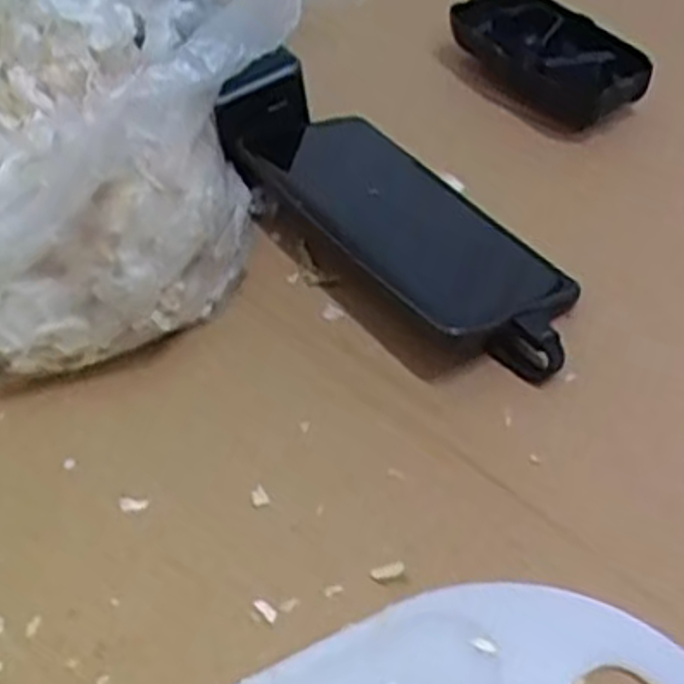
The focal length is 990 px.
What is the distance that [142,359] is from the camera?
1.358 ft

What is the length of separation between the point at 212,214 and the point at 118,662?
0.563 ft

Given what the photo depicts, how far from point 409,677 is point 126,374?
17.4 centimetres

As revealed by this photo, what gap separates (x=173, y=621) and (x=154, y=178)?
0.163m

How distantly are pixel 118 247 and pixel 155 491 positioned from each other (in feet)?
0.314

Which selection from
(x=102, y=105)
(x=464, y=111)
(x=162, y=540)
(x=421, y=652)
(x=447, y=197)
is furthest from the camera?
(x=464, y=111)

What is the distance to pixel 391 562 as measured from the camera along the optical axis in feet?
1.113

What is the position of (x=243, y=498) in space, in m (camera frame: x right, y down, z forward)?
(-0.035, 0.057, 0.361)

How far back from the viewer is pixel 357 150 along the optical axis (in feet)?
1.559

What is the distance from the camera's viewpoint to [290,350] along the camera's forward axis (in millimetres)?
409

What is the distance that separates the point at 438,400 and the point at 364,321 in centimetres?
5.2

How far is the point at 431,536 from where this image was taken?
343 millimetres

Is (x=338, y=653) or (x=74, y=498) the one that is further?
(x=74, y=498)

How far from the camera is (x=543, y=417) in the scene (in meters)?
0.373

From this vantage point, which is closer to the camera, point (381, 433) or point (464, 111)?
point (381, 433)

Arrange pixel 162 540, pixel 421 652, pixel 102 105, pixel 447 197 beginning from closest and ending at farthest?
pixel 421 652 < pixel 162 540 < pixel 102 105 < pixel 447 197

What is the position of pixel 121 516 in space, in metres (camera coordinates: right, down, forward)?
(-0.079, 0.063, 0.362)

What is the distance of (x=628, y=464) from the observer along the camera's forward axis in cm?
35.5

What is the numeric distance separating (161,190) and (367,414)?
0.116 meters

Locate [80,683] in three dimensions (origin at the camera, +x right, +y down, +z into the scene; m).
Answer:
(-0.084, 0.109, 0.322)

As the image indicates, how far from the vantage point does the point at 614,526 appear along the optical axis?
340mm

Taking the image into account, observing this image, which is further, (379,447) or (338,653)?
(379,447)

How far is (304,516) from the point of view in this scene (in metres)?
0.354
